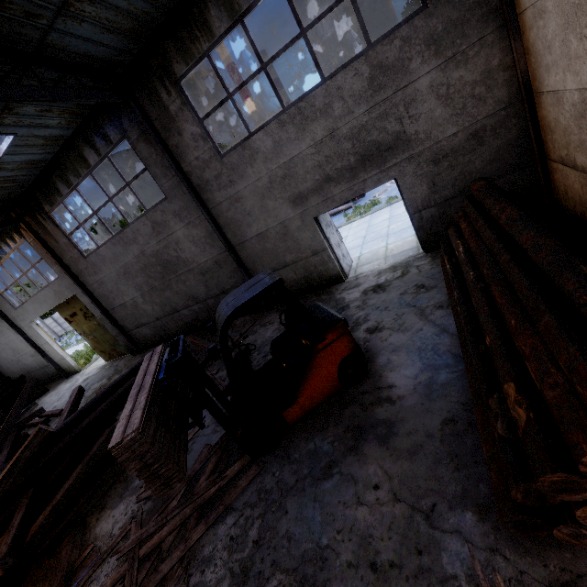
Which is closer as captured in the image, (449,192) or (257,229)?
(449,192)

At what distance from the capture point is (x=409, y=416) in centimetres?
412

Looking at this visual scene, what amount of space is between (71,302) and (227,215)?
10.8m

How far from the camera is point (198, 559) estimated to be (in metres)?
3.94

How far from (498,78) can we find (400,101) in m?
1.81

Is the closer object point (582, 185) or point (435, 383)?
point (435, 383)

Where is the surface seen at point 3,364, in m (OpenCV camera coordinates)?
(-20.31, 4.97, 20.53)

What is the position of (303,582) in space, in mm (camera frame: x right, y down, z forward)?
(103, 3083, 3127)

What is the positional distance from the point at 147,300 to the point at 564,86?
13.4 meters

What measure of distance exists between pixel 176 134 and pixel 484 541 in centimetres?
1009

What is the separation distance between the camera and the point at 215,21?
21.7ft

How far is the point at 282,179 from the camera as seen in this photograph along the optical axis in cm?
802

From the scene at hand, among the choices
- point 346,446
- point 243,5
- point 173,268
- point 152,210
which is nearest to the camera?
point 346,446

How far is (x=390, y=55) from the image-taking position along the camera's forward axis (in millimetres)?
6047

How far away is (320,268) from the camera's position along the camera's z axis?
912 cm

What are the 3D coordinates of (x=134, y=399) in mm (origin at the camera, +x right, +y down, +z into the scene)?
(-2264, 1507, 4176)

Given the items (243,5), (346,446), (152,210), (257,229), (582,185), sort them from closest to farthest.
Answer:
(346,446) → (582,185) → (243,5) → (257,229) → (152,210)

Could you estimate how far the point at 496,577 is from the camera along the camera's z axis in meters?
2.44

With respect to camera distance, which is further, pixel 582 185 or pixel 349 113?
pixel 349 113

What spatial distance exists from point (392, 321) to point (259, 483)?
3.88 metres

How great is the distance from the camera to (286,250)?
30.0 ft

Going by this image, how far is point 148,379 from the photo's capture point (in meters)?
4.58

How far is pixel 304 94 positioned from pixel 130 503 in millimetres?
9372
